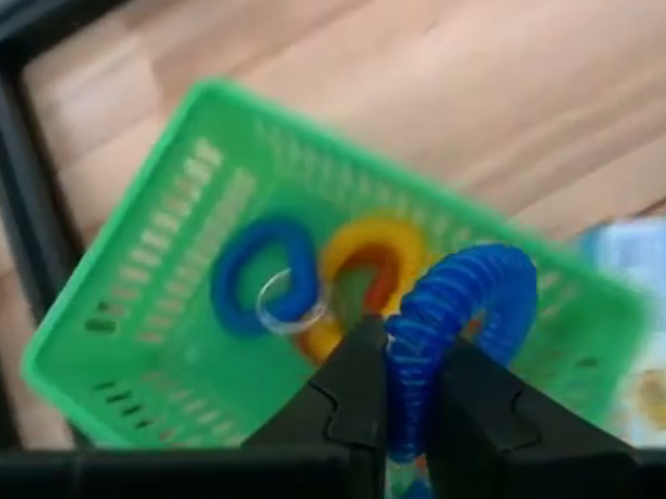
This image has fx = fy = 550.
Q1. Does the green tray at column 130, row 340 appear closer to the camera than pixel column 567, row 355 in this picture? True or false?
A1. False

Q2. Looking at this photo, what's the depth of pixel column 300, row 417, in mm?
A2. Around 67 mm

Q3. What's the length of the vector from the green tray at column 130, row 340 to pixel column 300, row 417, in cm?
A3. Around 14.6 cm

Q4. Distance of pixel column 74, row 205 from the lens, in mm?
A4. Around 248 mm

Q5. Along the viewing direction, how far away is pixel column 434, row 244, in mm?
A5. Around 182 mm

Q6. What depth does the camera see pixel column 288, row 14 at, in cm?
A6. Around 24.4 cm

